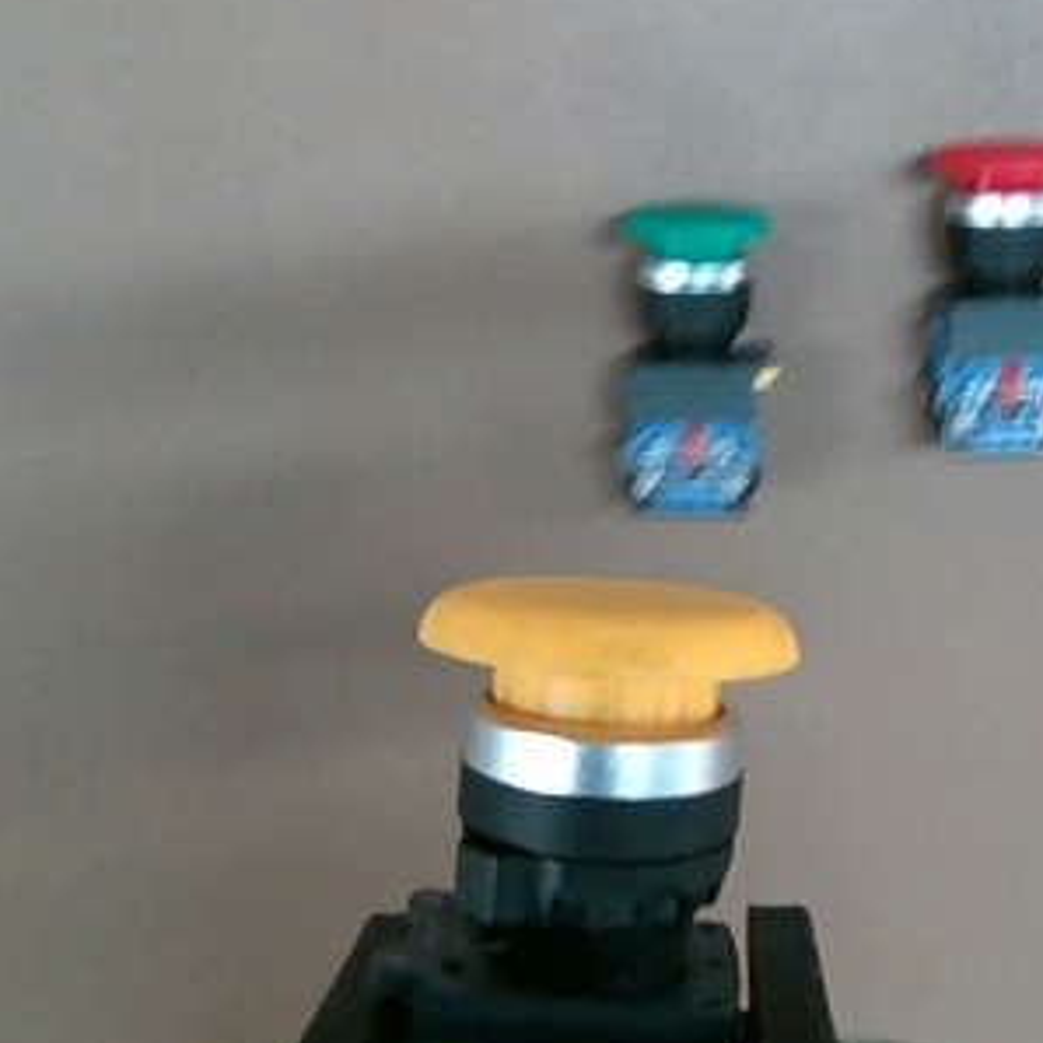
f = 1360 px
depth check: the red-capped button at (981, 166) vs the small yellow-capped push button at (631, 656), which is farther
The red-capped button

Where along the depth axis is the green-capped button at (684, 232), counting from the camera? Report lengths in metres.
0.336 metres

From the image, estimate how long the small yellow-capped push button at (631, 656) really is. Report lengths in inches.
1.6 inches

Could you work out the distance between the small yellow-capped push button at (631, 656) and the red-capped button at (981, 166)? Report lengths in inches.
9.3 inches

